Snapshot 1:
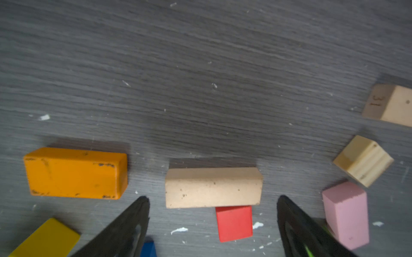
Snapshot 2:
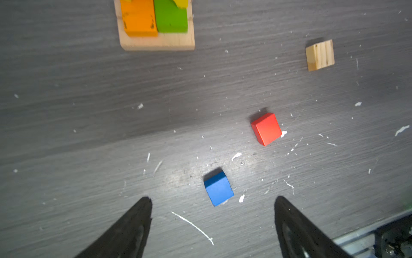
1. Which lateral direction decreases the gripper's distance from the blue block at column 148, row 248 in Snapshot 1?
left
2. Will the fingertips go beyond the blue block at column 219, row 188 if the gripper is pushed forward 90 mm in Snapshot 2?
yes
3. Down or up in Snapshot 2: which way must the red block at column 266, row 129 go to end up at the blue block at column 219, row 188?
down
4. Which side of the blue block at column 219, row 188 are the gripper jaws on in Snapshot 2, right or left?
left
